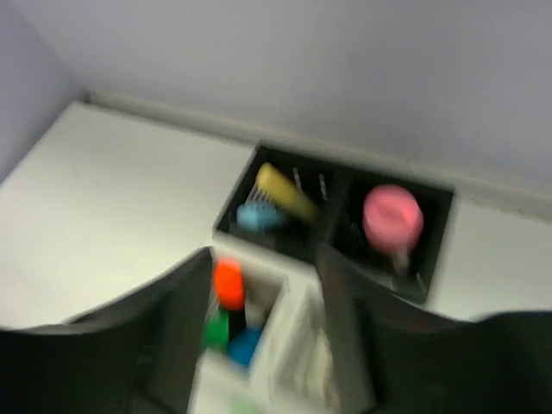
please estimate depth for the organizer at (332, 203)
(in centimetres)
29.6

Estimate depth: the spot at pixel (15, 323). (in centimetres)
43.8

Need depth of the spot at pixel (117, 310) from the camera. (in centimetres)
8.1

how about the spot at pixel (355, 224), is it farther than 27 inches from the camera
no

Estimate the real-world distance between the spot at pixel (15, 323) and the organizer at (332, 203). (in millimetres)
440

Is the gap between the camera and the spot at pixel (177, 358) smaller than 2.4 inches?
no

